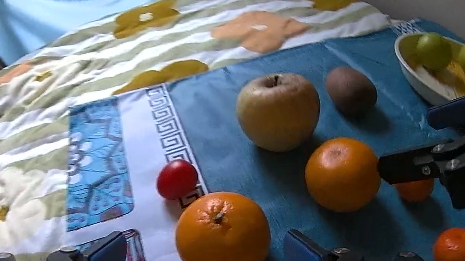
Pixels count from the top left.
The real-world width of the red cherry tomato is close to 3 centimeters.
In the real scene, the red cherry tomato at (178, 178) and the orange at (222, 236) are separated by 8 centimeters, point to point.
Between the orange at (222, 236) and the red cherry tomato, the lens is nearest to the orange.
